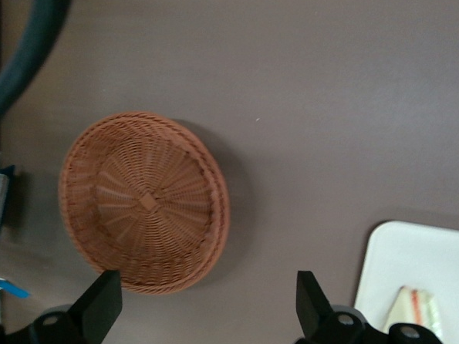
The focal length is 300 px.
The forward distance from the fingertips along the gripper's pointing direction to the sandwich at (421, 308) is 23 centimetres.
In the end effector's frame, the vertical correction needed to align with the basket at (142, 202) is 4 centimetres down.
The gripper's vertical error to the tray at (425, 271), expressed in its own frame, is 13 centimetres down.
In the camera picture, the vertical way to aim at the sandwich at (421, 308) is down.
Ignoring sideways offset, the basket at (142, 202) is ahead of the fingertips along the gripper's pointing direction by 34 centimetres.
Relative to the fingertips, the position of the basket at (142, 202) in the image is higher.
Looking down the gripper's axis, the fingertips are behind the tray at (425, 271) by 25 centimetres.
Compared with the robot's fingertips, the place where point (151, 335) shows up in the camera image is lower.
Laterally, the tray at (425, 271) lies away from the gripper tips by 29 centimetres to the right.
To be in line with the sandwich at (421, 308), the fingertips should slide 28 centimetres to the right.
